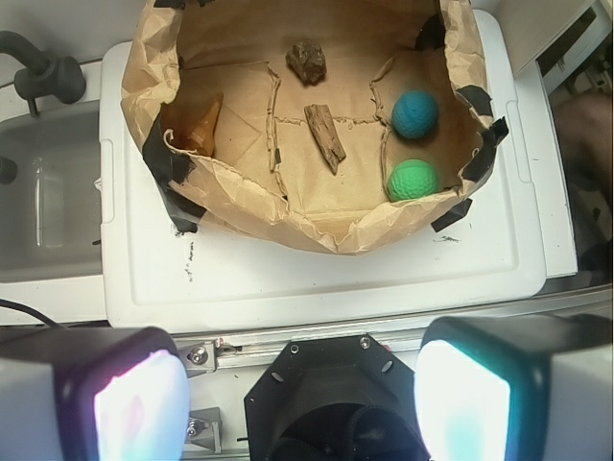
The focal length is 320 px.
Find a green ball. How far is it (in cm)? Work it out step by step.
Pixel: (413, 180)
Edge pixels: (388, 183), (436, 175)
Apparent size = √((436 − 388)² + (183 − 175)²) = 49 px
Actual size ≈ 3.8 cm
Depth = focal length × actual size ÷ apparent size = 320 × 3.8 ÷ 49 = 24.8 cm
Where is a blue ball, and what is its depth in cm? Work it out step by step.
Pixel: (414, 115)
Edge pixels: (414, 90), (414, 139)
Apparent size = 139 − 90 = 49 px
Actual size ≈ 4.2 cm
Depth = focal length × actual size ÷ apparent size = 320 × 4.2 ÷ 49 = 27.4 cm
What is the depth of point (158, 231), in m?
0.298
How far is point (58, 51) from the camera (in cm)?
31.7
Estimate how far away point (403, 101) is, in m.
0.276
